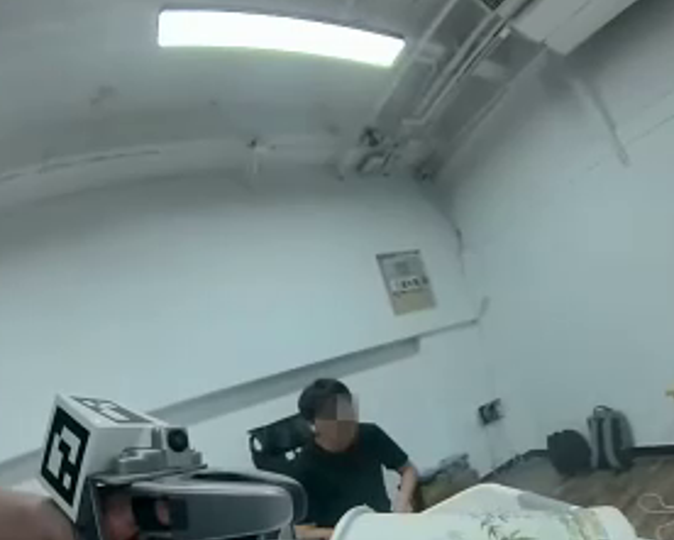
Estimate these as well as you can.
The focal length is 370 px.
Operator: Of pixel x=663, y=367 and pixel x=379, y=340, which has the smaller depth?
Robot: pixel x=663, y=367
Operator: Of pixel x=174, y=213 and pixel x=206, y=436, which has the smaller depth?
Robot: pixel x=206, y=436
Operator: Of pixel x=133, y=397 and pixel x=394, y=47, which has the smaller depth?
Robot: pixel x=394, y=47
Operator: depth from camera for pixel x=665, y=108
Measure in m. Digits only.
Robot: 1.70
